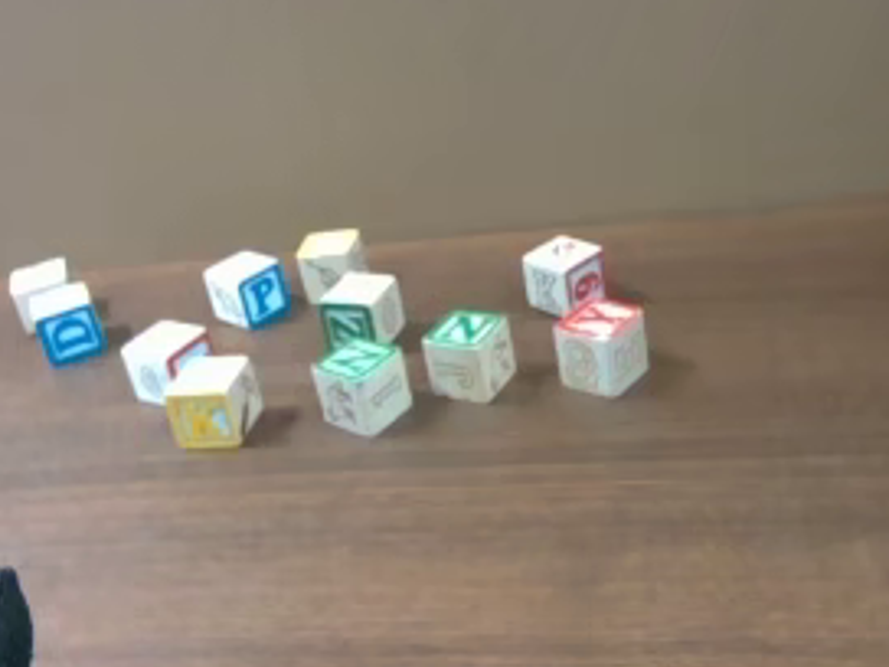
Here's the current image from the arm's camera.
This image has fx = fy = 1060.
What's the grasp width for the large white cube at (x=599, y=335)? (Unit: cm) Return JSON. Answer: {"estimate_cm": 3.9}
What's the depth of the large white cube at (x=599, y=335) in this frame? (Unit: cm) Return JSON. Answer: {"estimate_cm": 46.0}
